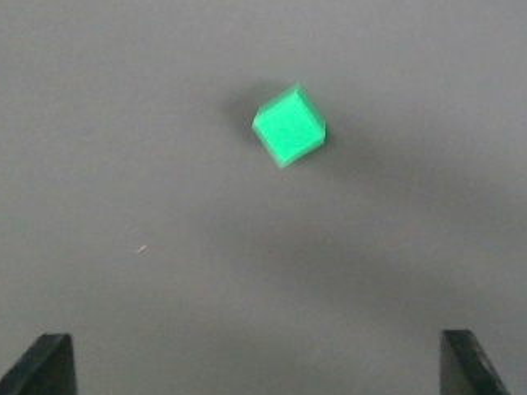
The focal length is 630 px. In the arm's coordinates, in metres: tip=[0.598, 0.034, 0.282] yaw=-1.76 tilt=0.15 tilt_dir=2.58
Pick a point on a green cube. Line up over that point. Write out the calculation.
Green cube: at (288, 124)
Spot straight below the gripper: (306, 135)
Offset right in the picture ≈ -0.012 m
Offset up in the picture ≈ 0.008 m
Picture right, in the arm's axes = (cos(yaw), sin(yaw)) = (cos(-1.76), sin(-1.76)) = (-0.188, -0.982)
Picture up, in the arm's axes = (-sin(yaw), cos(yaw)) = (0.982, -0.188)
Move = offset right × picture right + offset up × picture up = -0.012 × (-0.188, -0.982) + 0.008 × (0.982, -0.188) = (0.010, 0.010) m
New position = tip + move = (0.598, 0.034) + (0.010, 0.010) = (0.608, 0.044) m
Distance to move = √(0.010² + 0.010²) = 0.014 m
Already lined up (within 0.02 m)? 0.014 < 0.02, so yes
